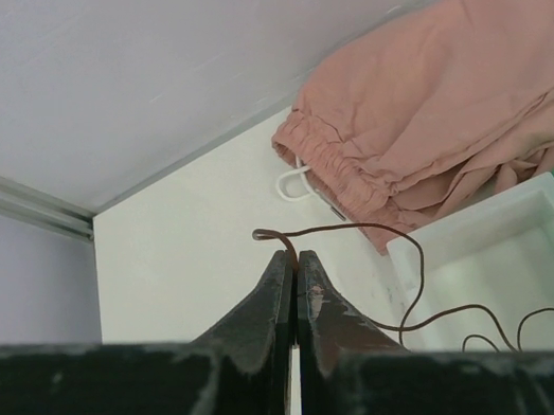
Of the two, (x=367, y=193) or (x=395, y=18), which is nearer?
(x=367, y=193)

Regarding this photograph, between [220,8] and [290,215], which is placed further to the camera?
[290,215]

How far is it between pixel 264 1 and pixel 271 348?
0.413m

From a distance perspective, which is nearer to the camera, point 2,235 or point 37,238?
point 2,235

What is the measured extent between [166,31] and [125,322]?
315mm

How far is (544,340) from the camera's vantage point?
1.069 ft

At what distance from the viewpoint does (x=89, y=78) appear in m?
0.453

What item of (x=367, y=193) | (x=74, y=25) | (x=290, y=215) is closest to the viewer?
(x=367, y=193)

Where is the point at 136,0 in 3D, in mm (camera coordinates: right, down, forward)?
(-120, -178, 396)

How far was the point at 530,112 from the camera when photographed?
0.323m

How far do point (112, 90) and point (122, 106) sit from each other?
2.4 cm

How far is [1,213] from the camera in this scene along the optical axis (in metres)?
0.542

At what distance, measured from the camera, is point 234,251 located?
486 millimetres

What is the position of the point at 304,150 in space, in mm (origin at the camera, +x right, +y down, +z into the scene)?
(26, -52, 423)

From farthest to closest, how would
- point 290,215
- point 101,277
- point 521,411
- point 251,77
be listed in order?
point 101,277, point 251,77, point 290,215, point 521,411

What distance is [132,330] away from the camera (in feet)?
1.688

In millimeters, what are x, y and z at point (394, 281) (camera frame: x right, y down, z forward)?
(103, 64, 394)

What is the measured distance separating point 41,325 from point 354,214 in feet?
1.213

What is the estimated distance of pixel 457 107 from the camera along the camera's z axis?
1.133 ft

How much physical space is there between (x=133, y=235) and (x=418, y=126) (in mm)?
366

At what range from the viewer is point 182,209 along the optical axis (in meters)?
0.541

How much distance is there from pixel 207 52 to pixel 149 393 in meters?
0.464

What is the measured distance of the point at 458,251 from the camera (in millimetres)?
351
